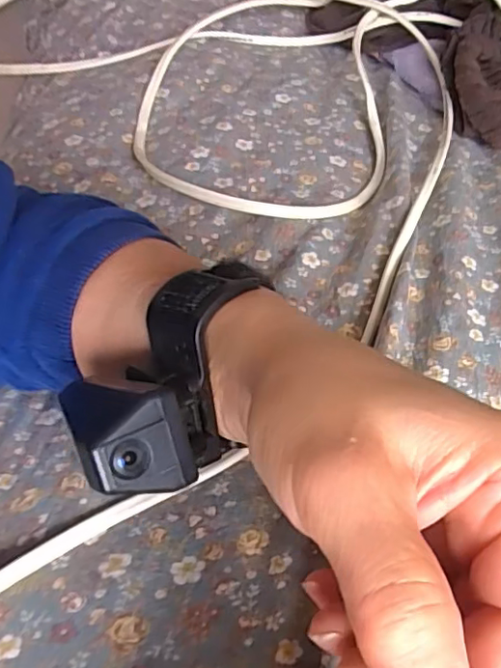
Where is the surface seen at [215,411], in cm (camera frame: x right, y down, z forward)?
(-1.0, 3.0, 21.4)

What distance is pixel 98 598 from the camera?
22.7cm

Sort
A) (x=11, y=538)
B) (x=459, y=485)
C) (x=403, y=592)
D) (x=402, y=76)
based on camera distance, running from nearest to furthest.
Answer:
(x=403, y=592) → (x=459, y=485) → (x=11, y=538) → (x=402, y=76)

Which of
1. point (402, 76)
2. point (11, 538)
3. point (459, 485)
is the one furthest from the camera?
point (402, 76)

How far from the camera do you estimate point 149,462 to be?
18.3 centimetres

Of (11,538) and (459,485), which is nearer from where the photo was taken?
(459,485)

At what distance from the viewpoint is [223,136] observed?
44.0 cm

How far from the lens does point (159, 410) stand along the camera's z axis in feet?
0.602

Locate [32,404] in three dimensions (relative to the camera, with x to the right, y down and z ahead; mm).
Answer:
(-109, 40, 328)

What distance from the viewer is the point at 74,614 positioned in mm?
225

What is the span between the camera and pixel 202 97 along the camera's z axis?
0.493 m

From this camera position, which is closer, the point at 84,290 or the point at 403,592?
the point at 403,592

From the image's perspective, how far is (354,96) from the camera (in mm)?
497

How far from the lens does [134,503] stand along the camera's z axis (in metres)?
0.257

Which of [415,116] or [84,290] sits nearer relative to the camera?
[84,290]

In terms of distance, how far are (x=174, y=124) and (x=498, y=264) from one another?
0.276 metres

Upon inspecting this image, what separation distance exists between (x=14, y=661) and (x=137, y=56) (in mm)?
484

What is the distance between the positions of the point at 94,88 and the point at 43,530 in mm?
386

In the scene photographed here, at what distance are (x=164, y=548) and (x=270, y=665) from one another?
67 millimetres

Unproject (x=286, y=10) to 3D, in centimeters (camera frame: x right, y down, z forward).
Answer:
(4.6, -32.9, 59.3)

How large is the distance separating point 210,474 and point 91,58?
437 mm

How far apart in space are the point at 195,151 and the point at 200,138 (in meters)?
0.013

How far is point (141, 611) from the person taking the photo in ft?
0.725
